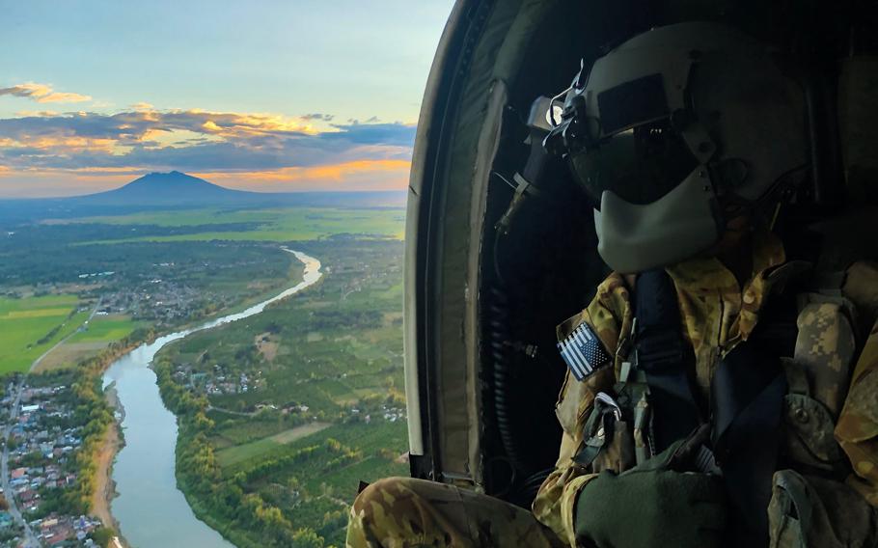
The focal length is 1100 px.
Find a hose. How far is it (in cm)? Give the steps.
Location: (503, 373)
Edges: (495, 287), (516, 470)
Size in the image = sqrt((516 - 495)^2 + (470 - 287)^2) = 184 px
Actual size: about 30.3 cm
Depth = focal length * actual size / size in the image = 1100 * 30.3 / 184 = 181.1 cm
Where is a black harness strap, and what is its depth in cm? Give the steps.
Location: (664, 358)
Edges: (650, 271), (675, 439)
Size in the image = sqrt((675 - 650)^2 + (439 - 271)^2) = 170 px
Actual size: about 22.7 cm
Depth = focal length * actual size / size in the image = 1100 * 22.7 / 170 = 146.9 cm
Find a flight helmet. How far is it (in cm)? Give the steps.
Location: (680, 140)
Edges: (593, 204), (781, 67)
Size in the image = sqrt((781 - 593)^2 + (204 - 67)^2) = 233 px
Actual size: about 29.8 cm
Depth = focal length * actual size / size in the image = 1100 * 29.8 / 233 = 140.7 cm
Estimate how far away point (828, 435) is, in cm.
123.5
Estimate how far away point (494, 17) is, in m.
1.700
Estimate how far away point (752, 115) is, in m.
1.388
